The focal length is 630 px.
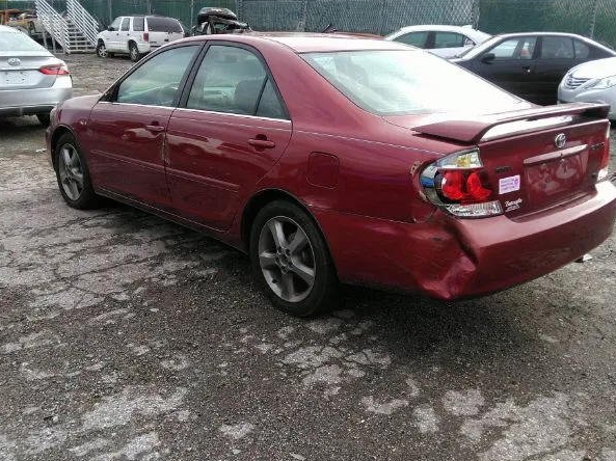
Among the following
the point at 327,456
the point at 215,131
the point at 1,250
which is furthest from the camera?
the point at 1,250

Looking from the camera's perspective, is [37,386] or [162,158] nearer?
[37,386]

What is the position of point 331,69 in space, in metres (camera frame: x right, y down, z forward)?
(0.13, -0.91, 3.53)

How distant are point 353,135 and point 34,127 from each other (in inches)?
326

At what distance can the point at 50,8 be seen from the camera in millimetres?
26542

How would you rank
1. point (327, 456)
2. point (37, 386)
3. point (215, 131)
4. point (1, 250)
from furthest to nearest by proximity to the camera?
point (1, 250)
point (215, 131)
point (37, 386)
point (327, 456)

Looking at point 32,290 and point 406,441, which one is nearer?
point 406,441

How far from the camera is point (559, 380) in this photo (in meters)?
3.01

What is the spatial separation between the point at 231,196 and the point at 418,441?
1.81 meters

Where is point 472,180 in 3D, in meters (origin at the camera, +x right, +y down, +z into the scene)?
(0.72, -0.22, 2.77)

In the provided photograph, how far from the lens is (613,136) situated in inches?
332

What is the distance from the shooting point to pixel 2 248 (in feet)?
15.4

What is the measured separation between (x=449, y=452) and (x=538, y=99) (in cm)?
951

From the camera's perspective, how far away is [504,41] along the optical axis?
1060 cm

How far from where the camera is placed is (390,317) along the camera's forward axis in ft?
11.9

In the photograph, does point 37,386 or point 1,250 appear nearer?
point 37,386

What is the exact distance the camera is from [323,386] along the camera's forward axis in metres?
2.96

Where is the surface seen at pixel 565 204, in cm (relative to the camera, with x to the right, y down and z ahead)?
(131, -14, 321)

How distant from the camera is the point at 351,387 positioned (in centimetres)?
295

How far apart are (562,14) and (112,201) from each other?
15023 mm

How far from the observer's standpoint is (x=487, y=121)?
282cm

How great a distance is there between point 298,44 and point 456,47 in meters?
9.32

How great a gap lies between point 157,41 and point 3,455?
21.3 m
